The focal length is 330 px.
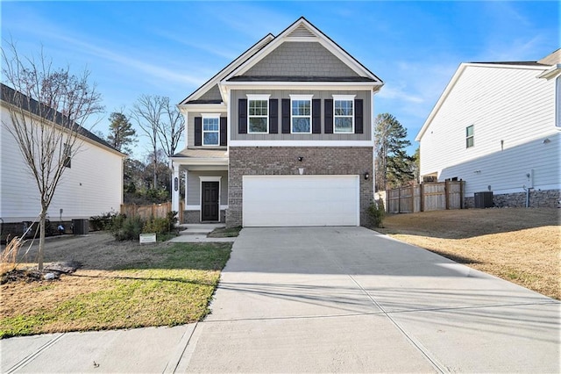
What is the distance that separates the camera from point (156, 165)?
3731 centimetres

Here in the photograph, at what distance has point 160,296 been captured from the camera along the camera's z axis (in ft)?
15.8

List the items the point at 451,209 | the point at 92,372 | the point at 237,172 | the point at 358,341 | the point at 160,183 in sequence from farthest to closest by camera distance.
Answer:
the point at 160,183, the point at 451,209, the point at 237,172, the point at 358,341, the point at 92,372

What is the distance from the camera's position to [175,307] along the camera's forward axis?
14.3 feet

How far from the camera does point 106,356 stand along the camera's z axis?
10.5ft

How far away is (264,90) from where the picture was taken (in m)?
14.1

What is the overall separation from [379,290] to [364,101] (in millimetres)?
10724

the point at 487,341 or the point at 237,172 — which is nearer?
the point at 487,341

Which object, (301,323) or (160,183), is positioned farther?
(160,183)

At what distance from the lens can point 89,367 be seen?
3.04 m

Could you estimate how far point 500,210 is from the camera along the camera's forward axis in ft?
45.5

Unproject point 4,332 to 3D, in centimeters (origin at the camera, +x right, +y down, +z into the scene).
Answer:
(-316, 166, 375)

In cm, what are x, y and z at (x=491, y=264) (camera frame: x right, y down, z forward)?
(427, 157, 662)

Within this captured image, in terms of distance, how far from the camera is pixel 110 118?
39438mm

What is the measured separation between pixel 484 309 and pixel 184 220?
14.9 m

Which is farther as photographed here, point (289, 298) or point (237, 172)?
point (237, 172)

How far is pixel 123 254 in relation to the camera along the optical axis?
332 inches

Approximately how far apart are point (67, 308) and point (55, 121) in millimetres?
4709

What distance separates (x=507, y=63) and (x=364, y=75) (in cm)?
881

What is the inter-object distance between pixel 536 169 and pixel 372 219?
26.3 ft

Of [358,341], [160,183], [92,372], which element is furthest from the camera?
[160,183]

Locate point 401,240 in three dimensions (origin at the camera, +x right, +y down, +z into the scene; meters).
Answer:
(3.62, 1.59, 9.83)

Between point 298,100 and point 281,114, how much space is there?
956 millimetres
